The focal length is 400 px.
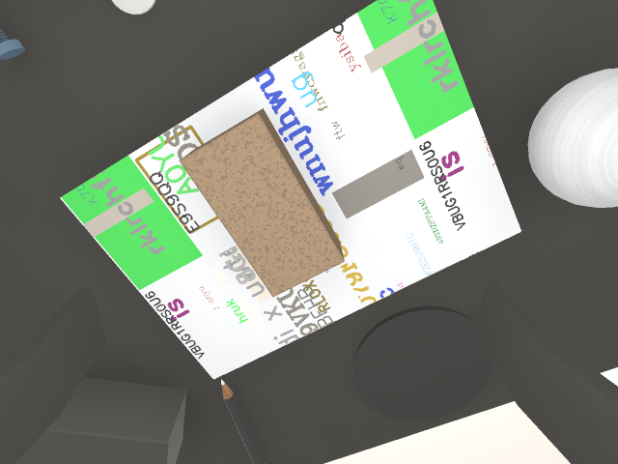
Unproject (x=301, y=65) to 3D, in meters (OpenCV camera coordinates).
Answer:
(-0.003, -0.076, 0.181)

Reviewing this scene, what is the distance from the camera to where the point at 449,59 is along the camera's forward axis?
0.182 meters

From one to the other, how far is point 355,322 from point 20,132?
0.220 meters

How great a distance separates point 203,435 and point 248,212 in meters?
0.203

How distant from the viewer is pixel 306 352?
0.268 m

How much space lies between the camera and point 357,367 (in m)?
0.269

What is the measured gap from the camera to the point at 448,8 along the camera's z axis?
19.2 cm

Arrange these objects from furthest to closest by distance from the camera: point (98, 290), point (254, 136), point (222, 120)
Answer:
point (98, 290) > point (222, 120) > point (254, 136)

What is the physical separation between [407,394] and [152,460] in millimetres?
171

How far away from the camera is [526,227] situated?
0.237m

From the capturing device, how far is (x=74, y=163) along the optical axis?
0.217 m

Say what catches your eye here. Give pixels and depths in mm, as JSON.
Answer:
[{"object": "box", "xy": [265, 203], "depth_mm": 179}, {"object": "book", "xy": [359, 161], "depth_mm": 199}, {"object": "ball", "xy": [579, 141], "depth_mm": 167}]

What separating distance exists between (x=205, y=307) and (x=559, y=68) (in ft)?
0.751

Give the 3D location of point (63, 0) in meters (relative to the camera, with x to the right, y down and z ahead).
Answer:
(-0.116, -0.109, 0.187)

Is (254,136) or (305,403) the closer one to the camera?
(254,136)

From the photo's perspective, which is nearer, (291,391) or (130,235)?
(130,235)

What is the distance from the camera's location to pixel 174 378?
0.899ft

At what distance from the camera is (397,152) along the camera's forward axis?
197mm
